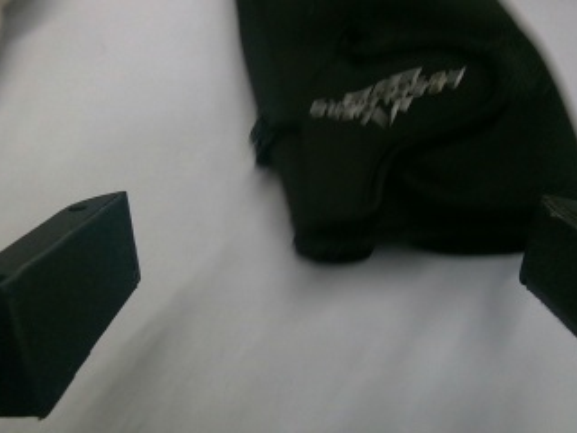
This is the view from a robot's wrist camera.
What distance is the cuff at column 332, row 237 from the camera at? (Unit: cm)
Roughly 10.7cm.
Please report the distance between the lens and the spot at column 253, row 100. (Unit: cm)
Roughly 16.4cm.
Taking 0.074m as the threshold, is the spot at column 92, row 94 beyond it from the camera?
Yes.
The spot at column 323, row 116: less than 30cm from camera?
Yes.
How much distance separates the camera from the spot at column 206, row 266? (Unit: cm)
Roughly 13.1cm.
